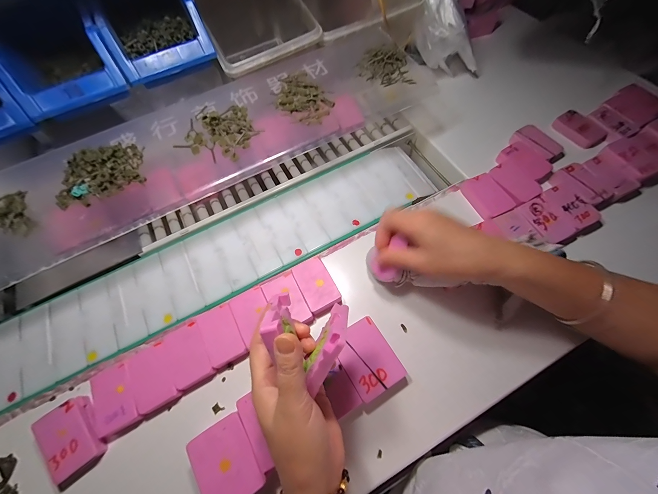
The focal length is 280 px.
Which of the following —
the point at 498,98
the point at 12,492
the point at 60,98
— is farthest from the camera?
the point at 498,98

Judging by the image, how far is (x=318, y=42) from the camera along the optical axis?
0.430 m

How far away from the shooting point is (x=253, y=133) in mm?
373

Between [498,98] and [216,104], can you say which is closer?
[216,104]

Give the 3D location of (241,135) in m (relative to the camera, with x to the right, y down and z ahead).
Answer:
(-0.113, -0.142, 0.361)

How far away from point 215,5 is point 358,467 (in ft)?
2.635

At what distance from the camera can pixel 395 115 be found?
1.706ft

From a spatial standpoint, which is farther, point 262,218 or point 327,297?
point 262,218

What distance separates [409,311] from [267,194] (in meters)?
0.277

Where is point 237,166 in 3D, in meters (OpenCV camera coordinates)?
(-0.145, -0.128, 0.447)

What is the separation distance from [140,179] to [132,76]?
153mm

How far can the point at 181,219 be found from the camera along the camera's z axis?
0.449 metres

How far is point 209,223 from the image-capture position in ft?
1.424

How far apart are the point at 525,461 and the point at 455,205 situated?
31.9 cm

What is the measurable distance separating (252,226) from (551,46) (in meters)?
0.766

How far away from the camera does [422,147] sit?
0.514 m

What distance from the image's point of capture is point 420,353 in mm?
344

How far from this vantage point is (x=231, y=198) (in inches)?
18.22

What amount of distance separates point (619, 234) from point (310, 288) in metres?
0.616

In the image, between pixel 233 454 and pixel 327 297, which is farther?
pixel 327 297

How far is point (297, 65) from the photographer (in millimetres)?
430

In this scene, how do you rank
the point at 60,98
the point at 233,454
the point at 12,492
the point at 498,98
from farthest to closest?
the point at 498,98 > the point at 60,98 > the point at 12,492 > the point at 233,454

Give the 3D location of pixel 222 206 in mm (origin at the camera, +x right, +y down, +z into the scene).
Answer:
(-173, -65, 456)
